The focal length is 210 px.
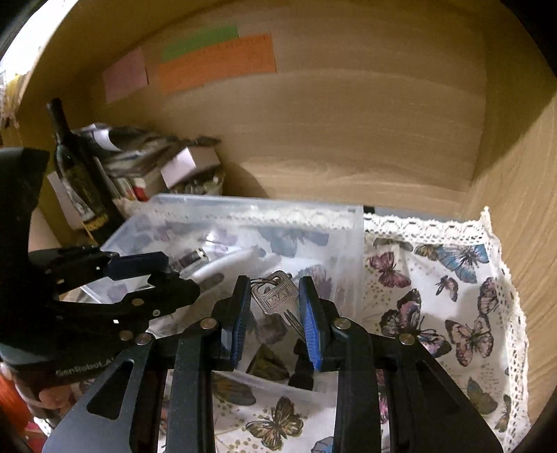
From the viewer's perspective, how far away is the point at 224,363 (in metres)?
0.065

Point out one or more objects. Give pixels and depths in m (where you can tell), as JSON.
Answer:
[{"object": "silver key", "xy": [275, 296], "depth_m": 0.121}, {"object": "butterfly-print cloth", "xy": [452, 314]}, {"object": "dark wine bottle", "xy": [75, 174]}]

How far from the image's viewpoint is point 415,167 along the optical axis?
26.0 centimetres

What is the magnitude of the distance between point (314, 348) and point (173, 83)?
400mm

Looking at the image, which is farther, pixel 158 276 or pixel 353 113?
pixel 353 113

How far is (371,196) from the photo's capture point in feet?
1.040

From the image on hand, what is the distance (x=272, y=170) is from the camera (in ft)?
1.122

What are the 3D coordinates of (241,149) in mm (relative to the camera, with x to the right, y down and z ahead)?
(-51, -133, 330)

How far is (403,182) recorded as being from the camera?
0.282 metres

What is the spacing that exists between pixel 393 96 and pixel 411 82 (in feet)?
0.117

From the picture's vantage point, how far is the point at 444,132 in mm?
208

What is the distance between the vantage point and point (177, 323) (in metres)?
0.180

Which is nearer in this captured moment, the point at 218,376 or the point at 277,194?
the point at 218,376

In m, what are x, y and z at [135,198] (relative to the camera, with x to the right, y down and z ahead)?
(-0.235, -0.055, 0.308)

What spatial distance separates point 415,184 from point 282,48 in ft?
0.914

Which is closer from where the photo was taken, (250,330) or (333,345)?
(333,345)

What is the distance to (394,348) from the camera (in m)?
0.064

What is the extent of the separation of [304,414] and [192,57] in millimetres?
453
